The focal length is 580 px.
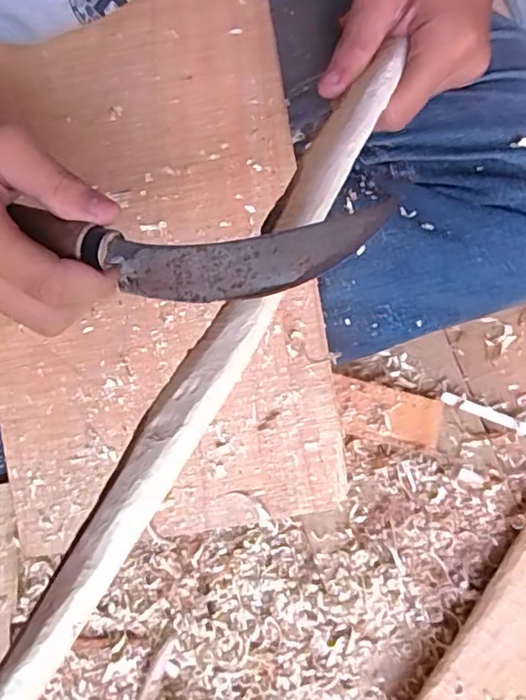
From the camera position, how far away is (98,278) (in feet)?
0.751

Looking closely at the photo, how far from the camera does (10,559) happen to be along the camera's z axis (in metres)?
0.472

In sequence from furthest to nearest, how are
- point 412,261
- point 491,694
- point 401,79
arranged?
point 491,694
point 412,261
point 401,79

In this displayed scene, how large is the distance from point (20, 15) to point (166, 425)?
0.254 meters

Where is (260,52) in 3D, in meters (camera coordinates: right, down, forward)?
(-0.002, -0.173, 0.326)

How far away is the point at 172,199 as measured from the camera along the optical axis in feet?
1.091

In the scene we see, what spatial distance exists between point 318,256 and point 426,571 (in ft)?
1.279

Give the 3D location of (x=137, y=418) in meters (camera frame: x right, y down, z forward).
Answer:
(-0.074, 0.039, 0.341)

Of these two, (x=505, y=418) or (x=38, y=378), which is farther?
(x=505, y=418)

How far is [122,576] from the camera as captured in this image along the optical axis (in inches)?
19.15

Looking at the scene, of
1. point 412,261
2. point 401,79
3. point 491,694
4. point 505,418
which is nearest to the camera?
point 401,79

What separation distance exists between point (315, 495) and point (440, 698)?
0.235 metres

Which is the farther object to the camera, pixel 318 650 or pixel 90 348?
pixel 318 650

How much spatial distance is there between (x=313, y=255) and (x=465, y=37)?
156mm

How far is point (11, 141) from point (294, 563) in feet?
1.295

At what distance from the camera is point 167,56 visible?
0.330 metres

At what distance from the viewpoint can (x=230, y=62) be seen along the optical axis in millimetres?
327

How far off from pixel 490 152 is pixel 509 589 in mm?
346

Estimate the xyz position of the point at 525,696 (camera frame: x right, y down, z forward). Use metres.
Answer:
(0.194, 0.256, 0.455)

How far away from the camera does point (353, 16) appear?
276 millimetres

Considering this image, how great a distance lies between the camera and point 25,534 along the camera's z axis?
0.346 metres

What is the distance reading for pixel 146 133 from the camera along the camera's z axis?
1.091 ft

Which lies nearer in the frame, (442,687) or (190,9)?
(190,9)
